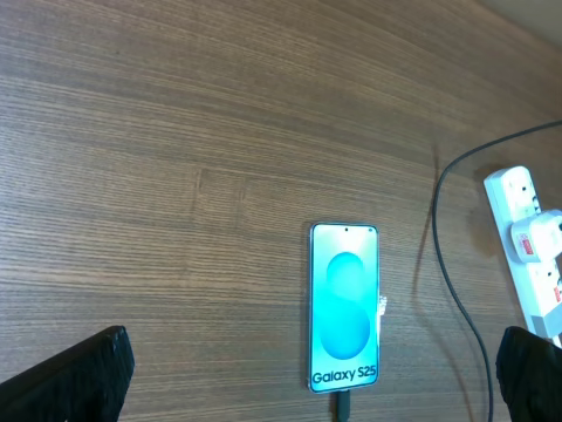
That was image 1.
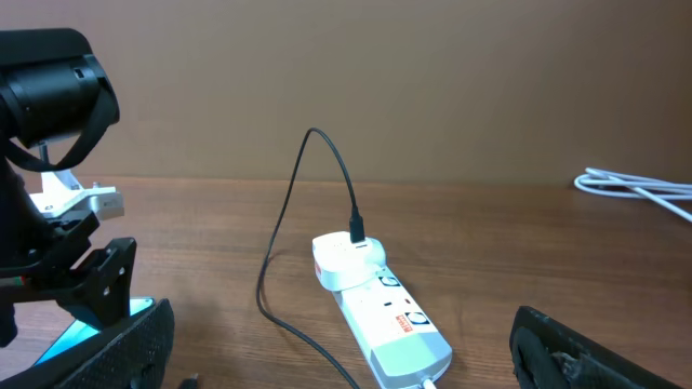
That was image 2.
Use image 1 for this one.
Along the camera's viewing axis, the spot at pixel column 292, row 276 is 33.3 cm out.
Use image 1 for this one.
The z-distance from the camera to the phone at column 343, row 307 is 33.8 cm.
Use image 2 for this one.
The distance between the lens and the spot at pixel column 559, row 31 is 50.6 cm.
